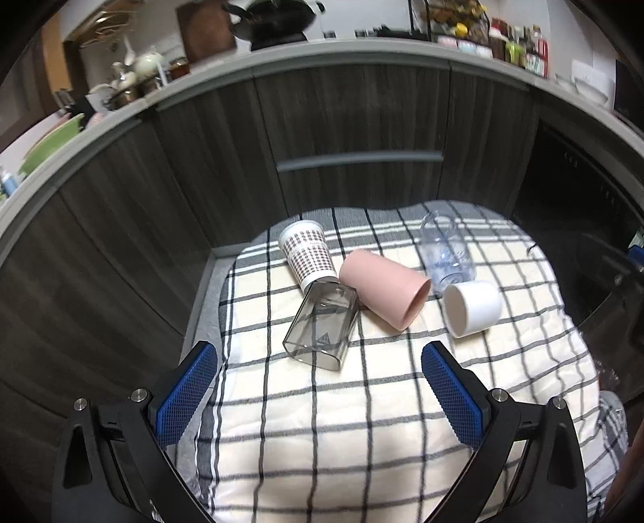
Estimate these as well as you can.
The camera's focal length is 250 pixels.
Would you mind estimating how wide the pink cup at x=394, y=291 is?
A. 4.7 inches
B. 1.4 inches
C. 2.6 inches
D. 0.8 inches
C
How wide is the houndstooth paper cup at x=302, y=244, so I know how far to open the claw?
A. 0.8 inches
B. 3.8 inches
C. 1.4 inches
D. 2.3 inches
D
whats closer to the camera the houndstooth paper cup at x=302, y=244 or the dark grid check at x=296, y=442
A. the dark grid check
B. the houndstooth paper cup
A
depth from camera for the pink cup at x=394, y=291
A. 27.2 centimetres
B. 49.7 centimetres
A
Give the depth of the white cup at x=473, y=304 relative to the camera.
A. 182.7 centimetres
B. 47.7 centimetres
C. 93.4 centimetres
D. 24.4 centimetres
D
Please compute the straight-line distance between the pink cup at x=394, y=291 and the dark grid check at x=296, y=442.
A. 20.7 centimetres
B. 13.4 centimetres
A
